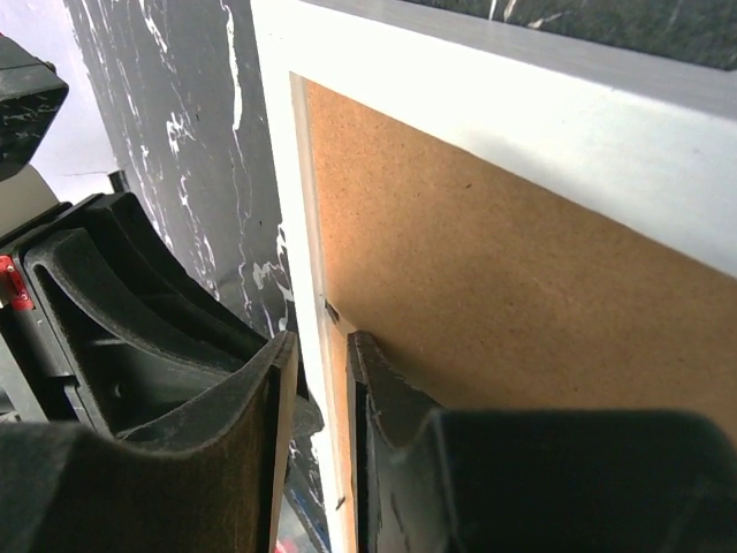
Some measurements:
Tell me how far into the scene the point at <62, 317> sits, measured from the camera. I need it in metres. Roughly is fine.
0.16 metres
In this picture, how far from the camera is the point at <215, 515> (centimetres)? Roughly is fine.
6 centimetres
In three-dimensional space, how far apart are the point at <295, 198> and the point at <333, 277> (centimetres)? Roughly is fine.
3 centimetres
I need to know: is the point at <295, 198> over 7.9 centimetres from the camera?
yep
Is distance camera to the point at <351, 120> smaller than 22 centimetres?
yep
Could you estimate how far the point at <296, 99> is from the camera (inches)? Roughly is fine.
5 inches
